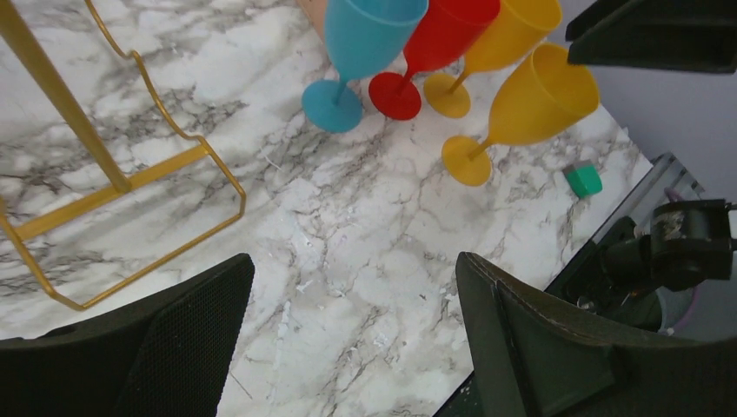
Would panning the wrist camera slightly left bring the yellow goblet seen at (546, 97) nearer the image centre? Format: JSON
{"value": "no"}
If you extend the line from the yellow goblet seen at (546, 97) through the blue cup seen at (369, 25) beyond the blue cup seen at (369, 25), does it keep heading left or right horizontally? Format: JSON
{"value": "left"}
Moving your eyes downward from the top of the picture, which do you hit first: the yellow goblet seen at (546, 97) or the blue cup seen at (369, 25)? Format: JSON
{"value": "the blue cup"}
